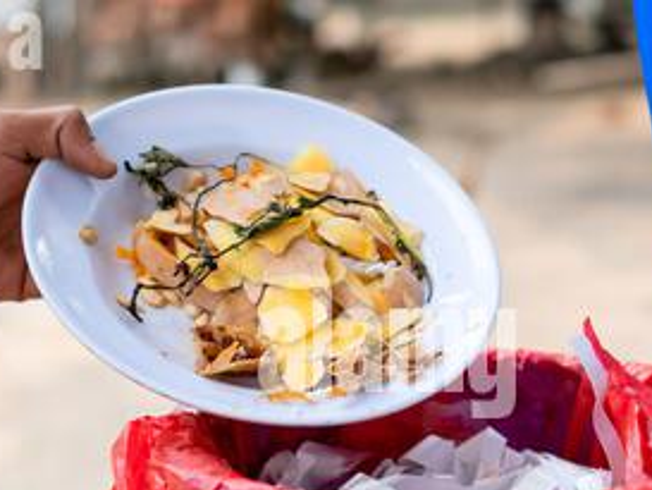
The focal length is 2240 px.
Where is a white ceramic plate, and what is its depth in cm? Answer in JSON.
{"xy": [223, 139], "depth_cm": 118.5}
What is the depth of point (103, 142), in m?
1.160
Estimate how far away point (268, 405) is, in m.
1.044
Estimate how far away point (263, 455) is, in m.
1.146
